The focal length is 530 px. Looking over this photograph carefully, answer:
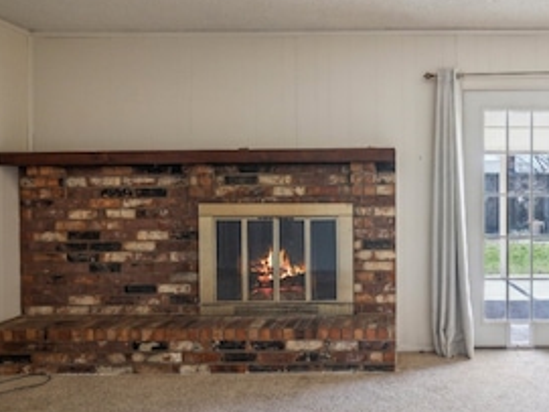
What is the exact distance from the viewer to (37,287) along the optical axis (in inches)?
185

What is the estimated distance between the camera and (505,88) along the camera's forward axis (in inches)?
154

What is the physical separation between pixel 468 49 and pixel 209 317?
9.52 ft

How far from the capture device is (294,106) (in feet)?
14.2

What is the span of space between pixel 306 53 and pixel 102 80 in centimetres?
166

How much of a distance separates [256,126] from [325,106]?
0.58m

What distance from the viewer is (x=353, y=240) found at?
4.06 m

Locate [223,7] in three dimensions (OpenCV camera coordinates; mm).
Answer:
(-300, -1382, 3830)

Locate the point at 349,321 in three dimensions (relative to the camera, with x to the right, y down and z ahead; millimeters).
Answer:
(577, 837, 3843)

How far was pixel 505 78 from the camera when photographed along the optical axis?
3912mm

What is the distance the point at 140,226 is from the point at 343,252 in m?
1.59

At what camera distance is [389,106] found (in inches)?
163

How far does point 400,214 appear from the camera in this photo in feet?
13.6

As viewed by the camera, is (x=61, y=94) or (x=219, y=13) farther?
(x=61, y=94)

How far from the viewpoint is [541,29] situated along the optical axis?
3792 millimetres

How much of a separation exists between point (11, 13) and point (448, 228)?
3.55 m

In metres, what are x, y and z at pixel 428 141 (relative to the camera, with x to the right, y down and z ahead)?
(1.25, -0.52, 4.07)

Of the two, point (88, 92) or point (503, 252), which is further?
point (88, 92)

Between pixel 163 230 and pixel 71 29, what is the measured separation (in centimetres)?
175

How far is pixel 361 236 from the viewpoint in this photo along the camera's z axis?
13.3 feet
